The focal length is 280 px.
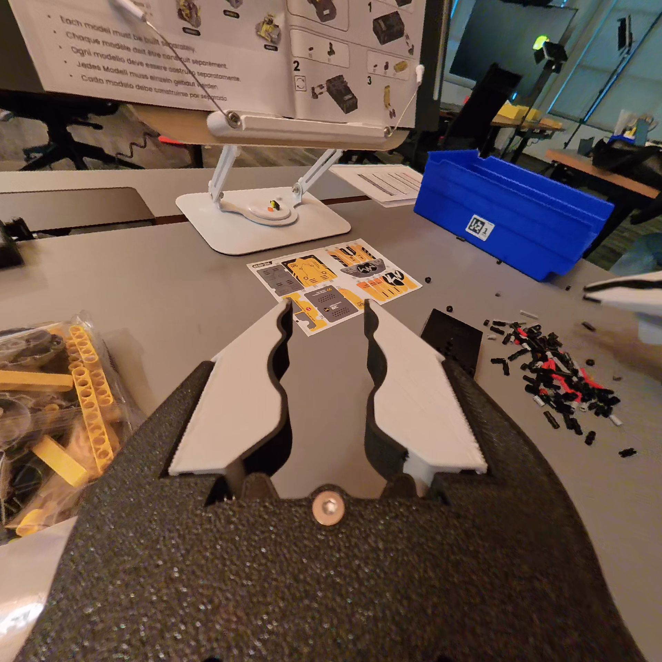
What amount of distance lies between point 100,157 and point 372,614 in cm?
247.7

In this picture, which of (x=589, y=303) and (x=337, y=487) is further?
(x=589, y=303)

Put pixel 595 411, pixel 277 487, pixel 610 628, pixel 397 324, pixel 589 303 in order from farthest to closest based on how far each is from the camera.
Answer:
pixel 589 303
pixel 595 411
pixel 277 487
pixel 397 324
pixel 610 628

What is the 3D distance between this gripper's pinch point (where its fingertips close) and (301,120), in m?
0.216

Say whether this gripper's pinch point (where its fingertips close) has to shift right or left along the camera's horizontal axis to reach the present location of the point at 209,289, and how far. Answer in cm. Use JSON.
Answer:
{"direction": "left", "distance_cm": 12.7}

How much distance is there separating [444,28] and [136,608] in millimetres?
544

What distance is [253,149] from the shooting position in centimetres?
275.7

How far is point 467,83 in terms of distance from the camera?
4838mm

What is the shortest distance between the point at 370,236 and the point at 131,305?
34.1 cm

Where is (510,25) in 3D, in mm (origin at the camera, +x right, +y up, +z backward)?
(2722, 4645, -4221)

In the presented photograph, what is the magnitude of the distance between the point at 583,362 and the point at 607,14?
749.4 centimetres

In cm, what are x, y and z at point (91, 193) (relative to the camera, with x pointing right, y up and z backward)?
(-31.5, 18.1, -36.6)

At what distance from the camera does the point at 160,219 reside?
366mm

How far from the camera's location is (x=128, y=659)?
3.7 cm

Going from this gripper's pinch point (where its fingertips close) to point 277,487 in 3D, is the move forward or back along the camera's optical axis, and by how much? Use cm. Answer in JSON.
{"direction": "forward", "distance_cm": 2.7}

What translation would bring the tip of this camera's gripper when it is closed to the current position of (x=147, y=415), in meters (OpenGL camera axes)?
(-0.127, -0.073, -0.040)

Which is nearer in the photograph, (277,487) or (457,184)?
(277,487)

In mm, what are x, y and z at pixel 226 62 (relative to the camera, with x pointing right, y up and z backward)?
(-85, 218, -225)

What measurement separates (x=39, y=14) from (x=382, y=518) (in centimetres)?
31.1

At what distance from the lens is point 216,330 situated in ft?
0.838

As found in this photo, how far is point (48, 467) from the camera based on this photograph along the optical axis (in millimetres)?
144

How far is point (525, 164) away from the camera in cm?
459.4

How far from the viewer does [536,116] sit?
12.078 feet

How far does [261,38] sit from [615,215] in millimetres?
1836

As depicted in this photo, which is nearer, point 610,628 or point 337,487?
point 610,628

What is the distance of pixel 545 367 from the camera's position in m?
0.307

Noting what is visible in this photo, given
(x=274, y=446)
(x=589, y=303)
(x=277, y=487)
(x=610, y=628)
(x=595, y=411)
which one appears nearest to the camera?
(x=610, y=628)
